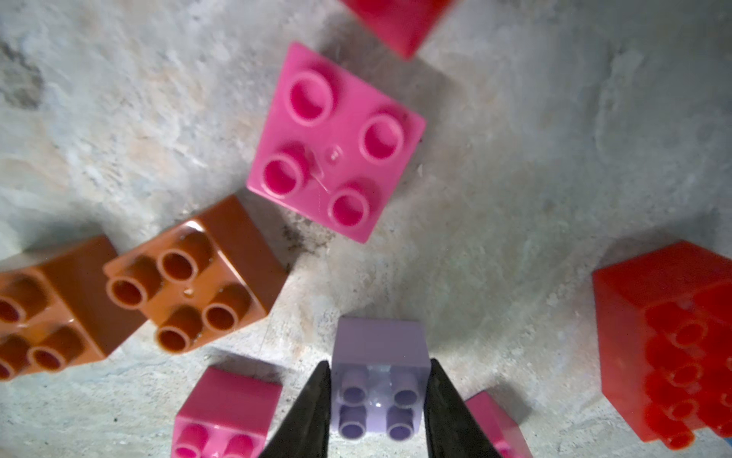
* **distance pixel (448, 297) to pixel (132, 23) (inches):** 5
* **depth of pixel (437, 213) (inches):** 3
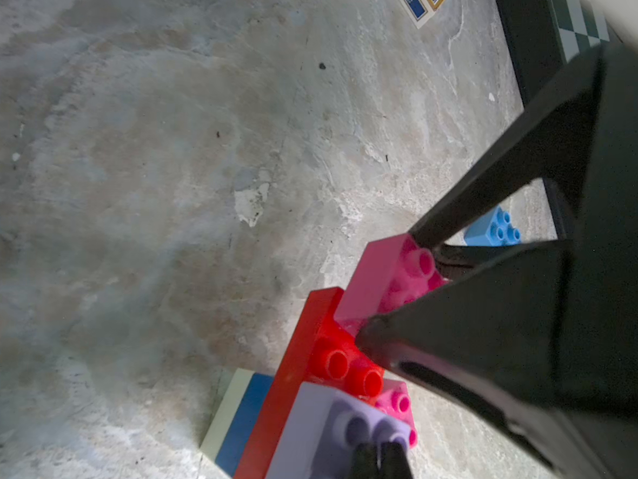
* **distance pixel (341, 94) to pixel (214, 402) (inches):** 6
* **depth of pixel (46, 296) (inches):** 5
